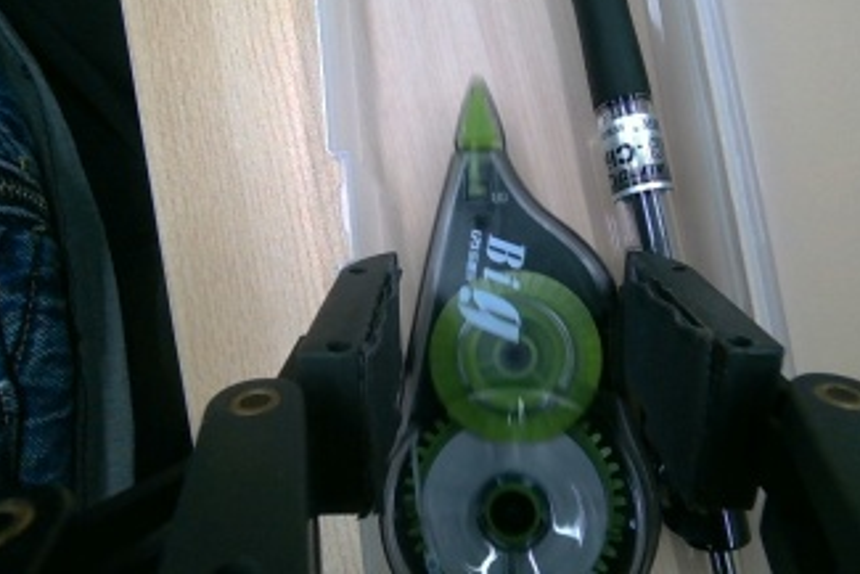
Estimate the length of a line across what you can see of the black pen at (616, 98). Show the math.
True span: about 1.1 cm
Edge pixels: (594, 103), (649, 91)
Apparent span = sqrt((649 - 594)^2 + (103 - 91)^2) = 56 px
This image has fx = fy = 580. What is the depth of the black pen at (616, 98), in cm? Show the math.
Depth = focal length * true span / apparent span = 580 * 1.1 / 56 = 11.4 cm
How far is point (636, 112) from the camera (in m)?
0.113
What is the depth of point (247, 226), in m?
0.129
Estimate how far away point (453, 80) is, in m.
0.130
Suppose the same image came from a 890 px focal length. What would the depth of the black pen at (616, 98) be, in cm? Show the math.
Depth = focal length * true span / apparent span = 890 * 1.1 / 56 = 17.5 cm
